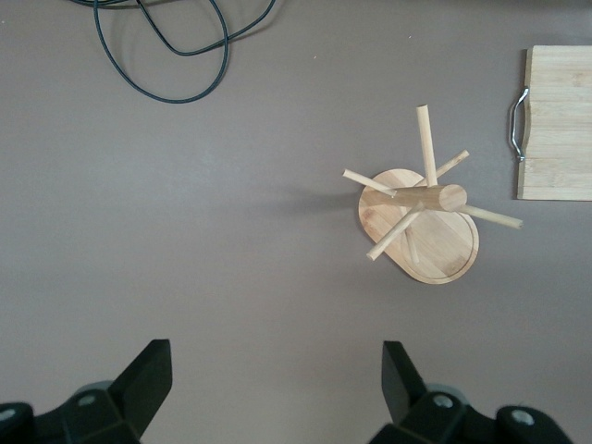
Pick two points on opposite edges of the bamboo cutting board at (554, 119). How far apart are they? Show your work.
Actual size ≈ 23.8 cm
Endpoints: (554, 46), (554, 199)
Size in pixels = 199 − 46 = 153 px
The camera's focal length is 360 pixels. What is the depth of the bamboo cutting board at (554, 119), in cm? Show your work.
Depth = focal length × actual size ÷ size in pixels = 360 × 23.8 ÷ 153 = 56.0 cm
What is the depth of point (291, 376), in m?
0.628
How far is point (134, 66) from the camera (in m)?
0.594
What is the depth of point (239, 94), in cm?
59.3
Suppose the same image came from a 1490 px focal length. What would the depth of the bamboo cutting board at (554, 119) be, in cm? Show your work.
Depth = focal length × actual size ÷ size in pixels = 1490 × 23.8 ÷ 153 = 231.8 cm
